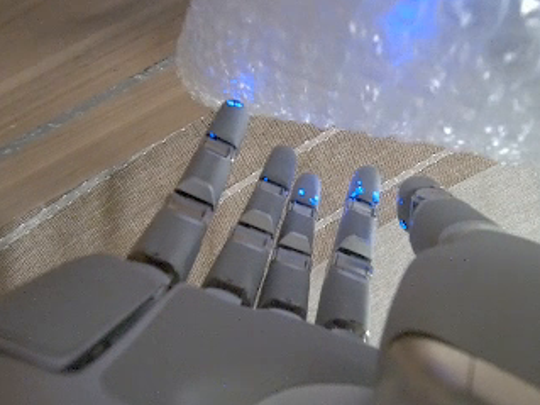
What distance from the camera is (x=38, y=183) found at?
420 millimetres

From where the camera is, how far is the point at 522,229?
24.14 inches

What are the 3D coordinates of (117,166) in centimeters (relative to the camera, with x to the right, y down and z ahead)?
(-20.4, -4.4, 54.8)

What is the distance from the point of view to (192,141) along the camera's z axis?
0.550 m

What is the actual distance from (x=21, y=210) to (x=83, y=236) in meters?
0.079

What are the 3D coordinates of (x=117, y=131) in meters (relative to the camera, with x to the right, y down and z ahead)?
(-0.139, -0.060, 0.375)

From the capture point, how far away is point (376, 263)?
0.598 meters

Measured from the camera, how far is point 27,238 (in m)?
0.549

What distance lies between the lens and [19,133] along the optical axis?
25.9 centimetres

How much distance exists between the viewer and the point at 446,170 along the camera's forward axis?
1.931 ft

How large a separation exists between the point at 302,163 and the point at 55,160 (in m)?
0.317

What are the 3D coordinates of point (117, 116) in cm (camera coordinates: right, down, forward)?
(-12.3, -6.5, 33.3)

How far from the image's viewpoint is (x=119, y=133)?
385mm

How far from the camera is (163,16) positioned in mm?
206
